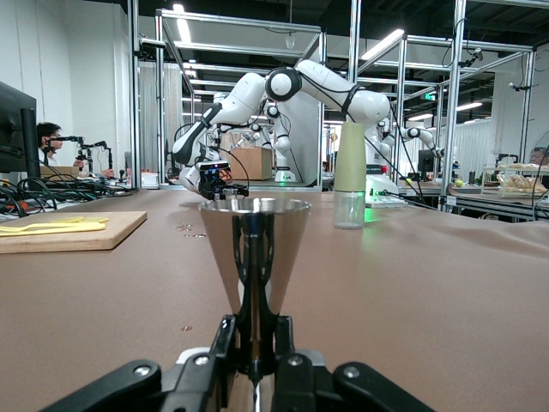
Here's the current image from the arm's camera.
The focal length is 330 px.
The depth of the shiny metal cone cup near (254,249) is 12.4 centimetres.
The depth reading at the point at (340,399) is 10.5 centimetres.
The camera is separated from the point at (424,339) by 25.5 centimetres.
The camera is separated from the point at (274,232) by 12.5 centimetres.
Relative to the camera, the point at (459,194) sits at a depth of 193.4 centimetres.
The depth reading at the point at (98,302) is 31.4 centimetres.
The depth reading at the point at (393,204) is 114.9 centimetres.
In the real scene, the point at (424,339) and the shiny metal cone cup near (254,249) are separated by 19.8 centimetres, point to point.
